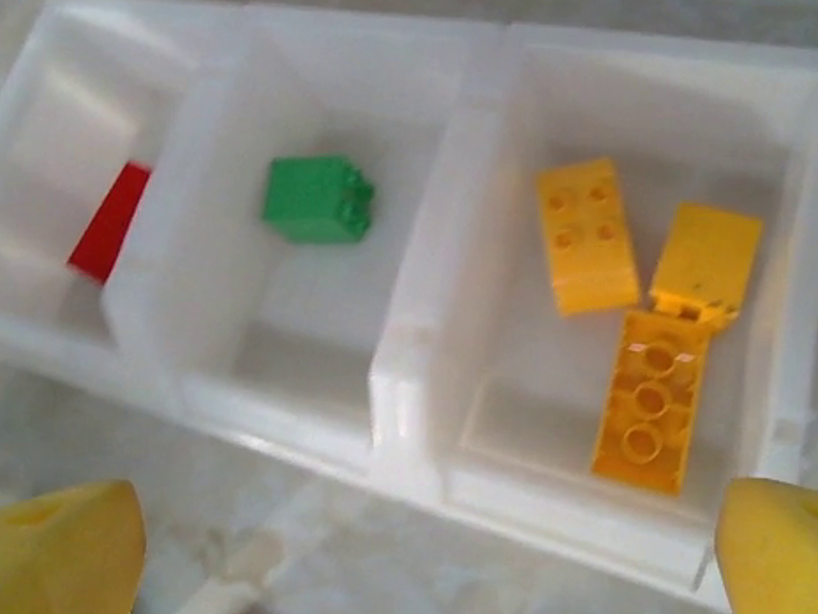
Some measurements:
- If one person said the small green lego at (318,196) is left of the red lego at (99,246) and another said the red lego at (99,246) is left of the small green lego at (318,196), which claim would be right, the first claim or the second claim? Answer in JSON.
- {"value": "the second claim"}
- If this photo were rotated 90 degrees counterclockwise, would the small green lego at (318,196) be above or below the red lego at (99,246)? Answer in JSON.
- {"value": "above"}
